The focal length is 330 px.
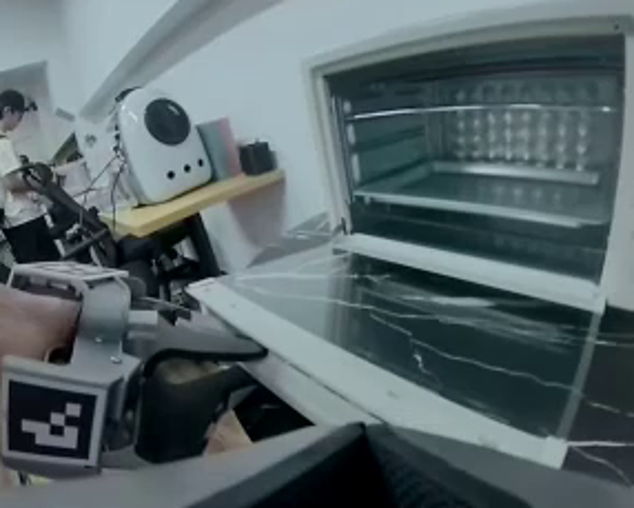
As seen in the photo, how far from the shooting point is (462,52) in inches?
10.11

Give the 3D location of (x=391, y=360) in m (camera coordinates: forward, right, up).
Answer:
(0.271, 0.062, -0.091)

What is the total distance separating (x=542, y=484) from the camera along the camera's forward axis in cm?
5.8

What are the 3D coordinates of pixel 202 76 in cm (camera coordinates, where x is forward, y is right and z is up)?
(145.4, -54.9, 81.8)

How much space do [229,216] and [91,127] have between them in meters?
2.33

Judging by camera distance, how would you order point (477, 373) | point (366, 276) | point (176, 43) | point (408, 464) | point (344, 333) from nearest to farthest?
1. point (408, 464)
2. point (477, 373)
3. point (344, 333)
4. point (366, 276)
5. point (176, 43)

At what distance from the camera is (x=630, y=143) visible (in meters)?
0.17

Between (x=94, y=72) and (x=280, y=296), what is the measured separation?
2726 millimetres

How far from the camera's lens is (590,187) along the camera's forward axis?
340mm

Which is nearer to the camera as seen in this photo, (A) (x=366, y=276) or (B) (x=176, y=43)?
(A) (x=366, y=276)

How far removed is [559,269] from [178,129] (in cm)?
125.9

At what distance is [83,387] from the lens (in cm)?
14.3

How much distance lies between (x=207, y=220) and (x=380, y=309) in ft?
6.05

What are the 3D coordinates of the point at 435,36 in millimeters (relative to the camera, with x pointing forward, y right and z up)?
(250, 98, 192)

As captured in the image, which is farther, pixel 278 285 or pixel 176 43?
pixel 176 43

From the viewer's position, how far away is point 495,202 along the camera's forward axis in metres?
0.30

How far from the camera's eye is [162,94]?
1.15 meters

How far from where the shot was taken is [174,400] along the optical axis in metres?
0.23

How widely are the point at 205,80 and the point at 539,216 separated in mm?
1597

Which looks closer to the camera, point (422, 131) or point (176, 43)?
point (422, 131)

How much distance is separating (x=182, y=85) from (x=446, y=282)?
5.753ft

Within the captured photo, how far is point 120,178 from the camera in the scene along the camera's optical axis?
1174mm

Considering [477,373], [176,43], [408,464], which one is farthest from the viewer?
[176,43]
